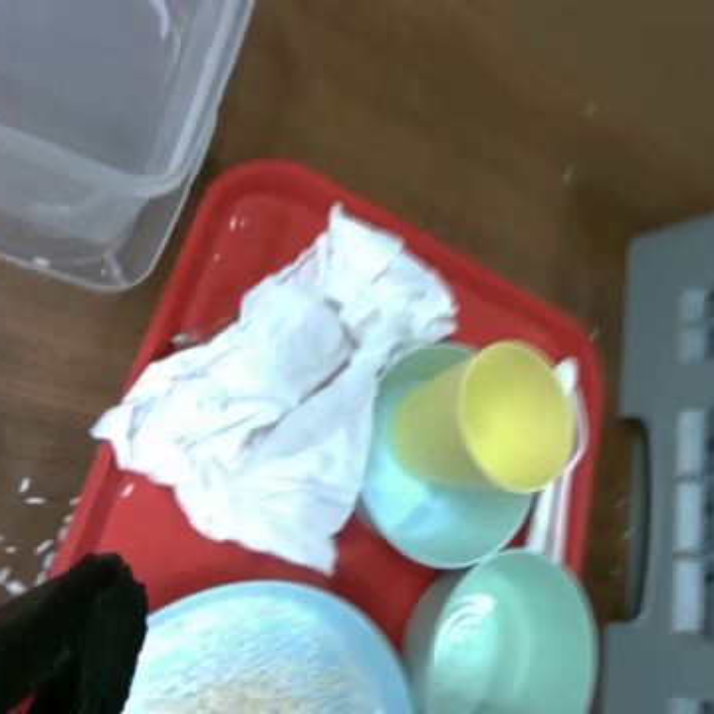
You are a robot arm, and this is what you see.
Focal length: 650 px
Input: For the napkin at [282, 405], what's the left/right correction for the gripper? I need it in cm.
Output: 8.7 centimeters to the left
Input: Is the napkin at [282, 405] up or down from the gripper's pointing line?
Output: down
